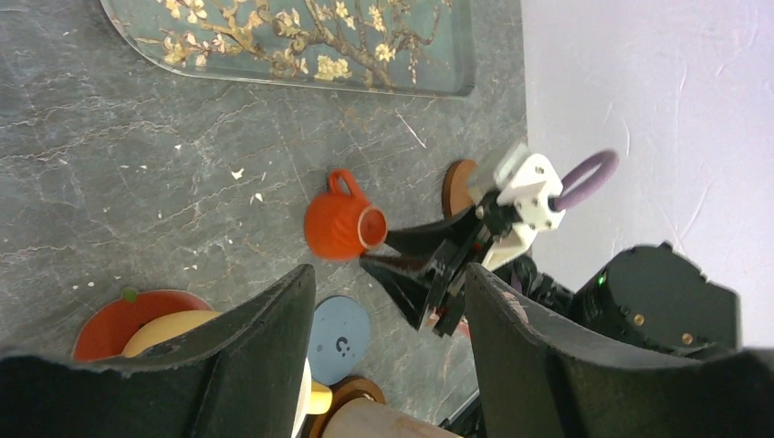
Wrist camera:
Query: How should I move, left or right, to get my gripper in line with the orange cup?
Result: left
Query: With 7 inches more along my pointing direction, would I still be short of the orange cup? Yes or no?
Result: no
